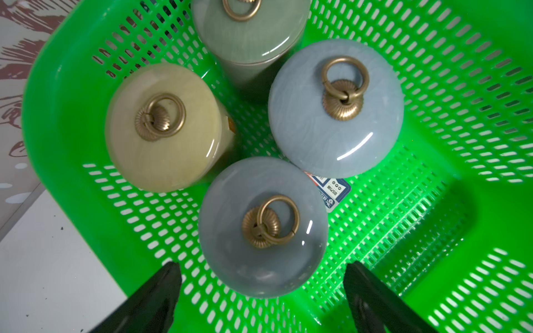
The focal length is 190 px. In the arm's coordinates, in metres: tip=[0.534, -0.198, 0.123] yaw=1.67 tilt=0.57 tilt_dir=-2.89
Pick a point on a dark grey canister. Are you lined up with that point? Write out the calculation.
Dark grey canister: pixel (262, 227)
Spot straight below the gripper: (264, 261)
Offset right in the picture ≈ 0.000 m
Offset up in the picture ≈ 0.018 m
Picture right, in the arm's axes = (cos(yaw), sin(yaw)) = (cos(1.67), sin(1.67)) = (-0.099, 0.995)
Picture up, in the arm's axes = (-sin(yaw), cos(yaw)) = (-0.995, -0.099)
Move = offset right · picture right + offset up · picture up = 0.000 · (-0.099, 0.995) + 0.018 · (-0.995, -0.099) = (-0.018, -0.002) m
Goal = tip + move = (0.534, -0.198) + (-0.018, -0.002) = (0.516, -0.200) m
Distance to move = √((-0.018)² + (-0.002)²) = 0.018 m
Lined up (within 0.02 m)? 0.018 < 0.02, so yes
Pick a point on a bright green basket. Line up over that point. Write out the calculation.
Bright green basket: pixel (72, 115)
Spot straight below the gripper: (264, 261)
Offset right in the picture ≈ -0.141 m
Offset up in the picture ≈ 0.087 m
Picture right, in the arm's axes = (cos(yaw), sin(yaw)) = (cos(1.67), sin(1.67)) = (-0.099, 0.995)
Picture up, in the arm's axes = (-sin(yaw), cos(yaw)) = (-0.995, -0.099)
Move = offset right · picture right + offset up · picture up = -0.141 · (-0.099, 0.995) + 0.087 · (-0.995, -0.099) = (-0.073, -0.149) m
Goal = tip + move = (0.534, -0.198) + (-0.073, -0.149) = (0.461, -0.347) m
Distance to move = √((-0.073)² + (-0.149)²) = 0.166 m
Lined up before the move (within 0.02 m)? 0.166 ≥ 0.02, so no
